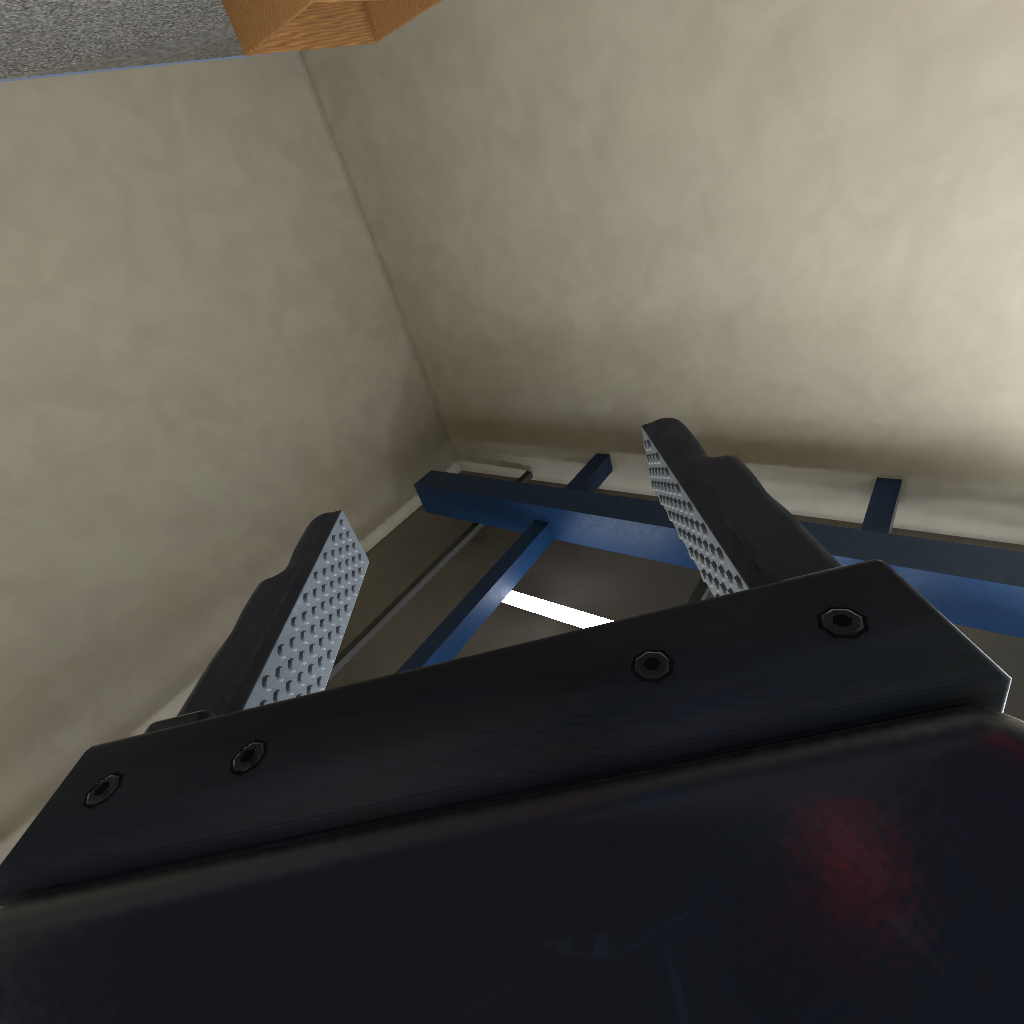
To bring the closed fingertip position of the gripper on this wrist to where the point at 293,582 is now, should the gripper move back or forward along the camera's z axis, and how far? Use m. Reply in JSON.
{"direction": "back", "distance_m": 0.029}

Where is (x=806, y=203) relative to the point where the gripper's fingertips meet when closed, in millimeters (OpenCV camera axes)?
(1877, -1957, 3228)

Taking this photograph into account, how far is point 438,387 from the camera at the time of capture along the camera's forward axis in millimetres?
6532

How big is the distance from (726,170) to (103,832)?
4.408 meters

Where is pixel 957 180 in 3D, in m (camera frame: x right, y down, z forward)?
(2.461, -1.831, 2.940)

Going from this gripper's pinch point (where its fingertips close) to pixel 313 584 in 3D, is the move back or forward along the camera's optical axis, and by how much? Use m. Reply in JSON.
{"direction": "back", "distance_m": 0.027}

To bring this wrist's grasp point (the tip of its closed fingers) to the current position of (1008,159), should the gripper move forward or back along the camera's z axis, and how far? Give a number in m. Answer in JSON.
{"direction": "forward", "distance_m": 2.632}

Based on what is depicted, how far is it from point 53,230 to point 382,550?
3853mm

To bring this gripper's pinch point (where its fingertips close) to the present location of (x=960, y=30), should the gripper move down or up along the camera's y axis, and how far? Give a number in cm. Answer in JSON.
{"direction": "up", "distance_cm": 237.5}

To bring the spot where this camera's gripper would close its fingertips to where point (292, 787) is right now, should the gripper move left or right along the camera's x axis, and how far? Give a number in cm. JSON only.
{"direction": "left", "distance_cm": 2.0}

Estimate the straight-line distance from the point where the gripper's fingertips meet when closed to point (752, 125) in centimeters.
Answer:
423.6

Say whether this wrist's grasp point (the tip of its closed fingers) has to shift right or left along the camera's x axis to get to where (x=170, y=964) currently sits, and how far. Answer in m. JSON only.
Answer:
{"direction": "left", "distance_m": 0.026}

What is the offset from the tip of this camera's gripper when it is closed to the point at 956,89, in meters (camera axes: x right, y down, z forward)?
(2.301, -2.178, 2.593)

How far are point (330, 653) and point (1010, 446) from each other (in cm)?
479.1

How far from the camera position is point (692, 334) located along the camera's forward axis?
431.2 cm

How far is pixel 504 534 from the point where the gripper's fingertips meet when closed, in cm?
561.1

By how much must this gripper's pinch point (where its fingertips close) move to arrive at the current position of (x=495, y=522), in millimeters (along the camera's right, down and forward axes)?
(-163, 111, 5235)

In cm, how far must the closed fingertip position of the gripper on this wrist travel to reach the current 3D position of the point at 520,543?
459.8

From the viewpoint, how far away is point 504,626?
462.7 centimetres

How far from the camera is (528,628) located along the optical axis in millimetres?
4528
